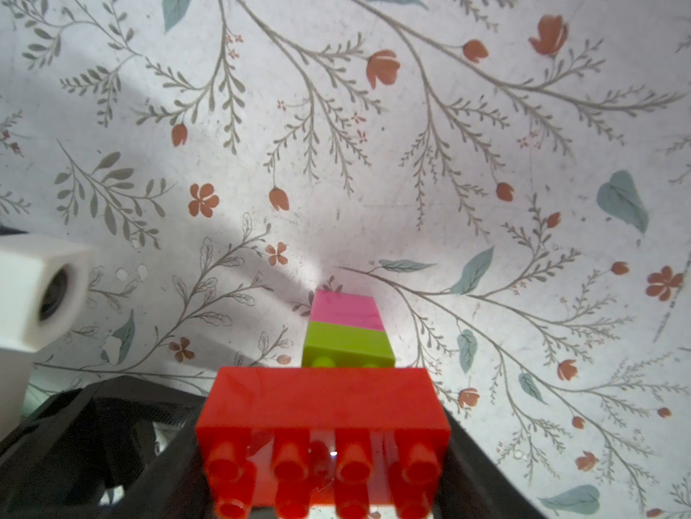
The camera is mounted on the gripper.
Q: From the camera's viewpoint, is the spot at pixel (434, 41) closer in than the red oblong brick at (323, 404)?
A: No
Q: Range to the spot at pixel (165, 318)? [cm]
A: The depth is 15.4 centimetres.
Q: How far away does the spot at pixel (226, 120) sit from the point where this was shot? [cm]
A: Roughly 13.7 centimetres from the viewpoint.
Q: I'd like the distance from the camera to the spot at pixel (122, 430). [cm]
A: Maybe 12.6 centimetres.
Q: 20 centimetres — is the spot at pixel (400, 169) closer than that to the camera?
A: Yes
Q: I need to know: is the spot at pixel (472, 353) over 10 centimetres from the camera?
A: Yes
